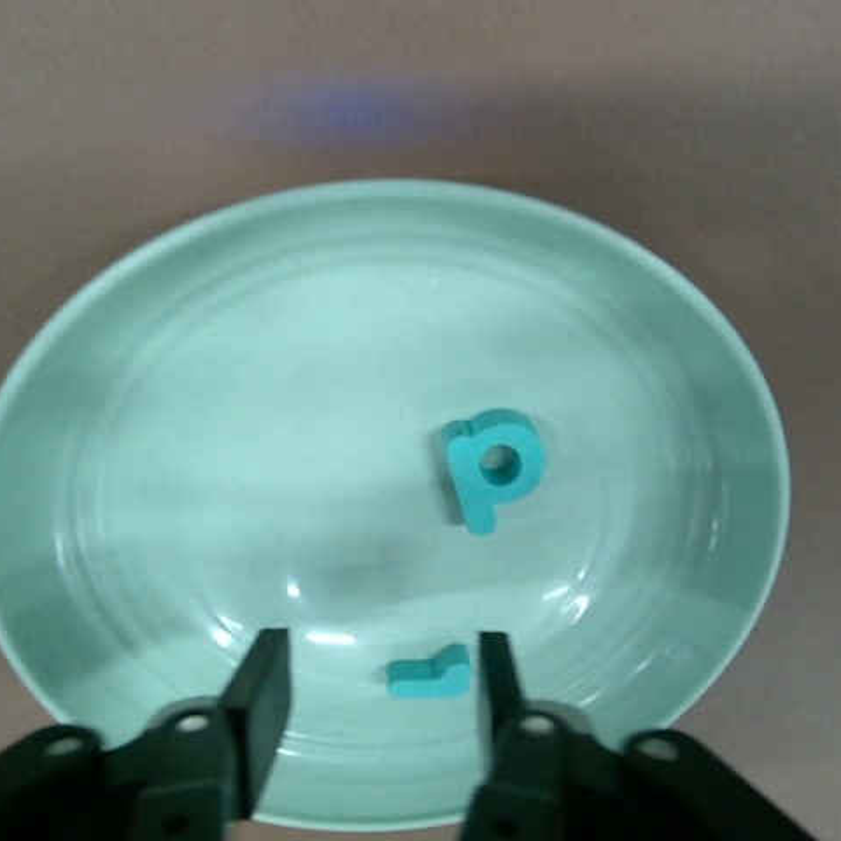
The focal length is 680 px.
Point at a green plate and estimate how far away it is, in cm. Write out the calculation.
Position in the image: (113, 423)
Endpoints: (11, 664), (736, 333)
Span in the image = √((736 - 11)² + (664 - 333)²) = 797 px
True span ≈ 18.9 cm
Depth = focal length × true span / span in the image = 680 × 18.9 / 797 = 16.1 cm
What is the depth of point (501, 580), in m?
0.20
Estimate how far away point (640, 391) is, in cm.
16.9
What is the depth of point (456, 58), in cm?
13.9
